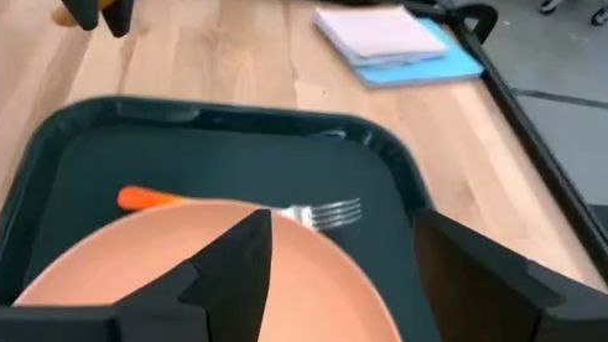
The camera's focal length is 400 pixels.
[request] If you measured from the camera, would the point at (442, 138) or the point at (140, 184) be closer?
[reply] The point at (140, 184)
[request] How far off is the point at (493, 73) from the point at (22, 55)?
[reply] 59 cm
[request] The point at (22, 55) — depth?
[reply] 39 cm
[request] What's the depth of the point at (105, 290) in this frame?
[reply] 27 cm
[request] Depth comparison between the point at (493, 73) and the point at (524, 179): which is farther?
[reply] The point at (493, 73)
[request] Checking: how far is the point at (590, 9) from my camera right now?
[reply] 342 cm
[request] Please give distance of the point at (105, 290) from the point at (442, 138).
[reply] 38 cm
